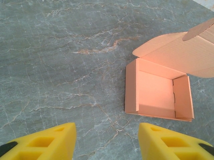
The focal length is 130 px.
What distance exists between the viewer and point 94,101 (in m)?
0.239

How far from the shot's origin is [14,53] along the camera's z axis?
0.201 m

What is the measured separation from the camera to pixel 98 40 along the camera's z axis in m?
0.275

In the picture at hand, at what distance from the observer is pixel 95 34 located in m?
0.275

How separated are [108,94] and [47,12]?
0.191m

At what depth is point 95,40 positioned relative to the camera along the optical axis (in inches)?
10.69

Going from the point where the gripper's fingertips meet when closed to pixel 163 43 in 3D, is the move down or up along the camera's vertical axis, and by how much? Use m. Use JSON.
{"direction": "up", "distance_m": 0.090}

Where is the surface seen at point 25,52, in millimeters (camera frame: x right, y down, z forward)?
(-127, -44, 209)

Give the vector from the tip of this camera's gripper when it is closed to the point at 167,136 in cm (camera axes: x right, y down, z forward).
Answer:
(3.3, -0.4, -2.3)

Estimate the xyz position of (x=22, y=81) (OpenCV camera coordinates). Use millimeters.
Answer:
(-125, 2, 197)

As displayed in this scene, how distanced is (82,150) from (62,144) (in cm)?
16.2

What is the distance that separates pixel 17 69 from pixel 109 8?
0.791 feet

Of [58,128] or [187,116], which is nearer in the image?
[58,128]

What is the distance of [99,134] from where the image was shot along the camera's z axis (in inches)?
8.99

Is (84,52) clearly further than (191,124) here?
No

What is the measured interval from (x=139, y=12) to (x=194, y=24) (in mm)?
267

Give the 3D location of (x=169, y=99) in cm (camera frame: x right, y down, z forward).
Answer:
(15.8, 4.8, 32.2)

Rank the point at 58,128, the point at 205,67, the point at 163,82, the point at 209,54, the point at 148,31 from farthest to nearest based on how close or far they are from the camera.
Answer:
the point at 148,31 > the point at 163,82 > the point at 205,67 > the point at 209,54 > the point at 58,128

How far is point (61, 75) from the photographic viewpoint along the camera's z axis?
8.85 inches

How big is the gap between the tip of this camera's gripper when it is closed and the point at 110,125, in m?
0.156

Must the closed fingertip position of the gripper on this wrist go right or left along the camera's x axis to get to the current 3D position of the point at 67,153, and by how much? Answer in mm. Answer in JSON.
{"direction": "left", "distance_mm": 23}

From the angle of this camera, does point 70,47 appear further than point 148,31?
No

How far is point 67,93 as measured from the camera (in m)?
0.222

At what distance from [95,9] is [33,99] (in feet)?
0.750

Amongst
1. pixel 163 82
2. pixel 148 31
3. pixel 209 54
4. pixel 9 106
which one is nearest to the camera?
pixel 9 106

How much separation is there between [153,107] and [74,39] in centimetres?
22.2

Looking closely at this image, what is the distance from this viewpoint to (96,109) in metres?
0.237
